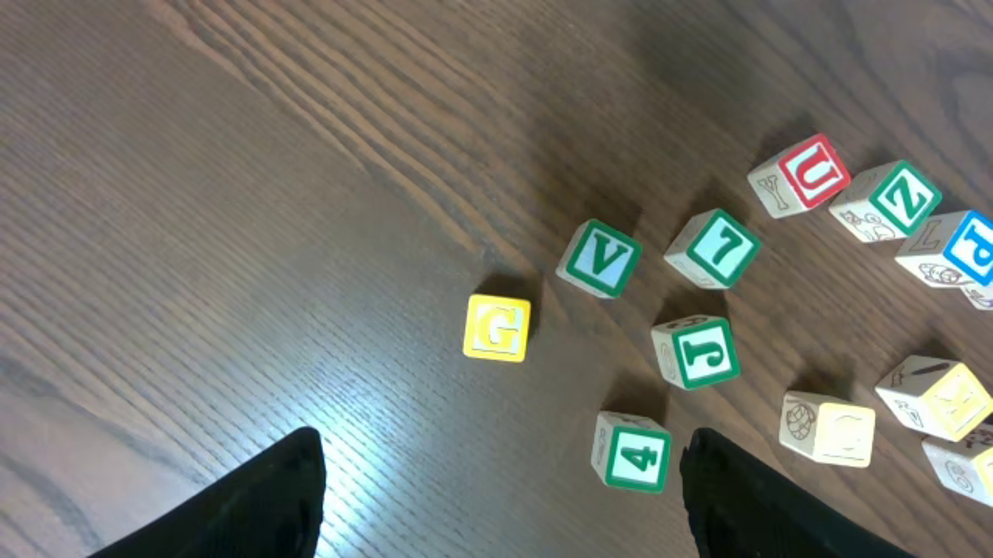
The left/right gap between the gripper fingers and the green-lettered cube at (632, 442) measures 66 mm right.
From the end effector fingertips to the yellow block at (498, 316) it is 151 mm.
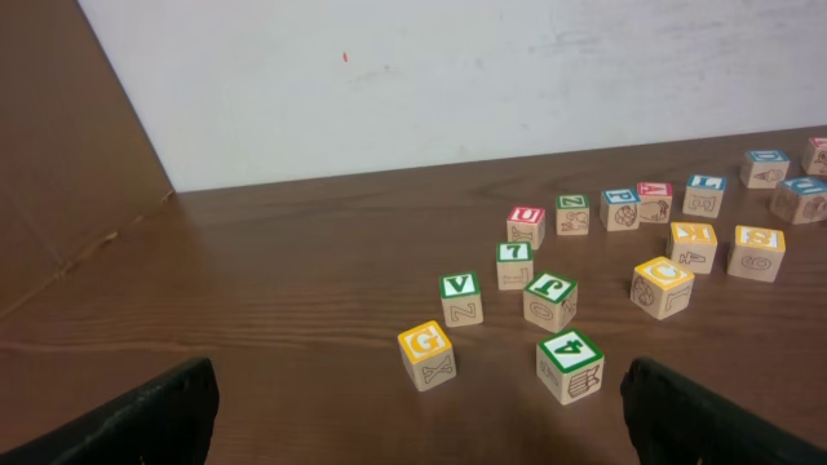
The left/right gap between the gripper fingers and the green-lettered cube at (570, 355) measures 96 mm right.
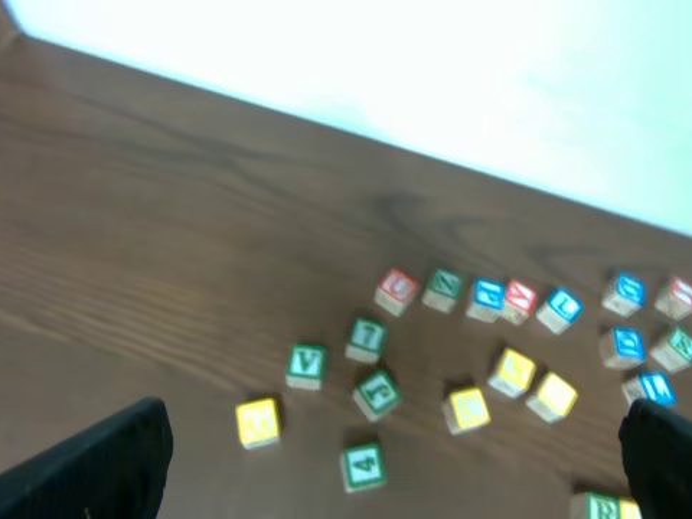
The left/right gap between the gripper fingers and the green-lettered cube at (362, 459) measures 24 mm left.
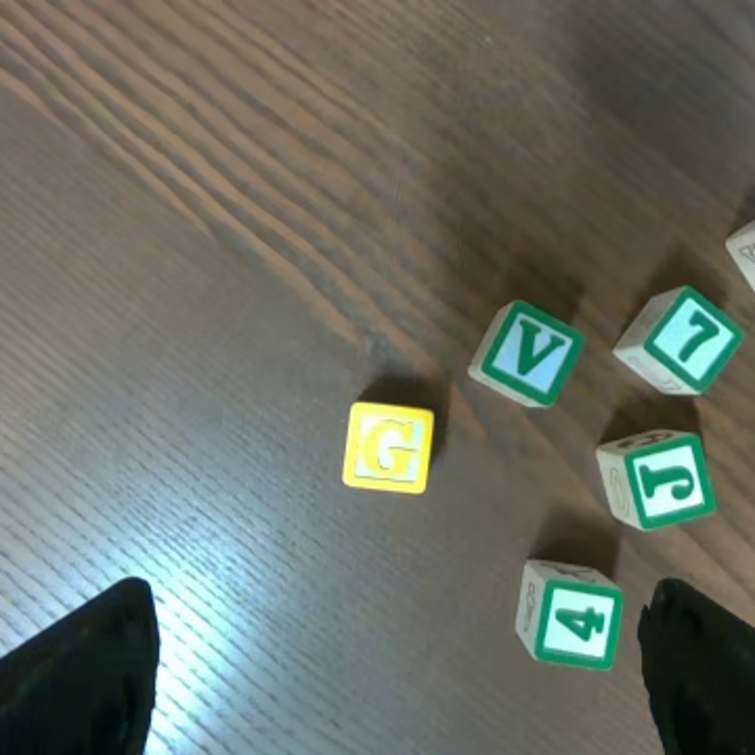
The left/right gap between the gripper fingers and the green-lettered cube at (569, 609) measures 64 mm right.
